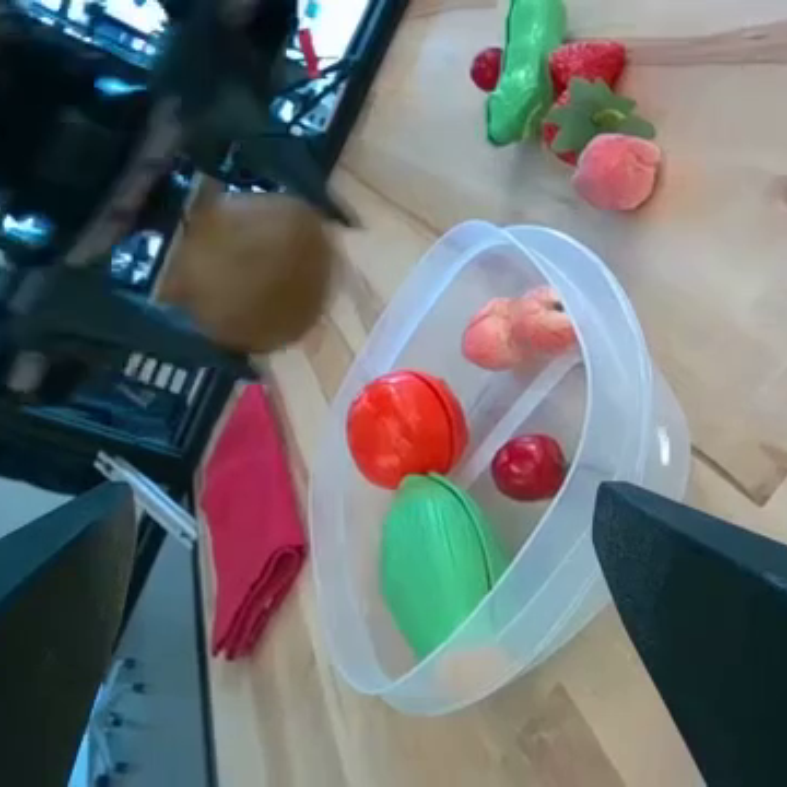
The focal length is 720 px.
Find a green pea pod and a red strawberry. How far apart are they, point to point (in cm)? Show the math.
Green pea pod: at (523, 97), depth ≈ 35.1 cm
Red strawberry: at (586, 57), depth ≈ 31.6 cm
Difference in the image plane ≈ 1.9 cm
Depth difference = 35.1 - 31.6 = 3.5 cm
Distance = √(difference in the image plane² + depth difference²) = √(1.9² + 3.5²) = 4.0 cm
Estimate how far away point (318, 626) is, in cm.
41.9
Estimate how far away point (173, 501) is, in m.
0.807
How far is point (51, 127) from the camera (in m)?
0.223
